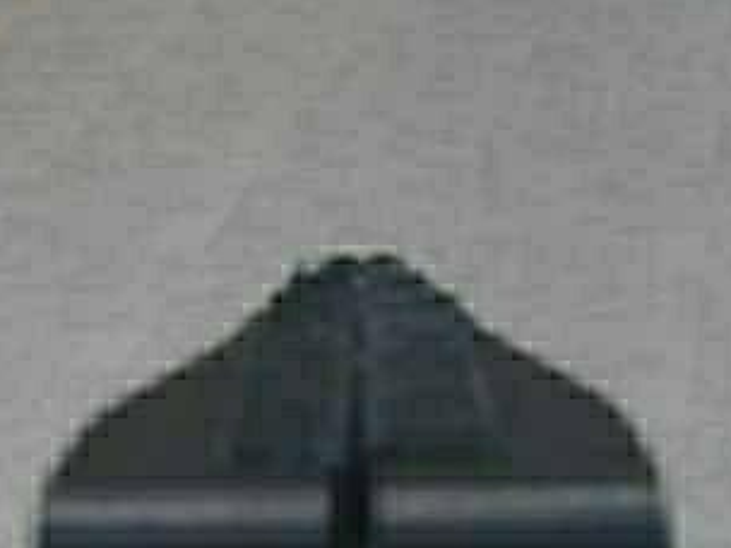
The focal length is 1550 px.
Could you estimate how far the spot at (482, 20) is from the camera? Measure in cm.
Somewhere near 320.4 centimetres.
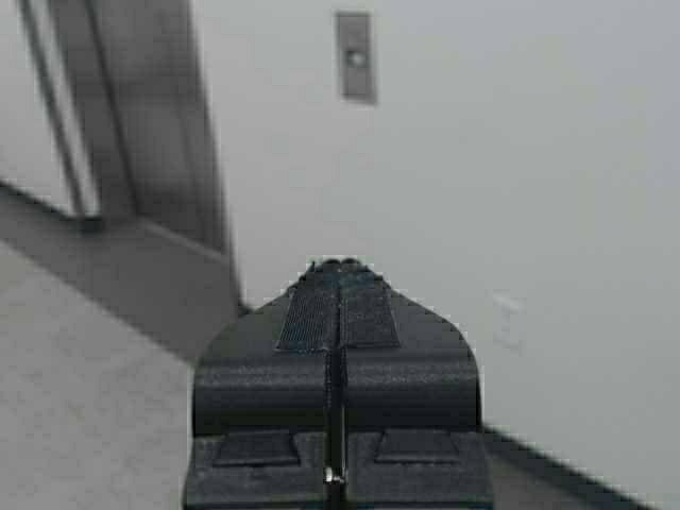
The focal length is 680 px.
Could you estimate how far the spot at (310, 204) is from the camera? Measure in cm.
Somewhere near 176.7 centimetres.
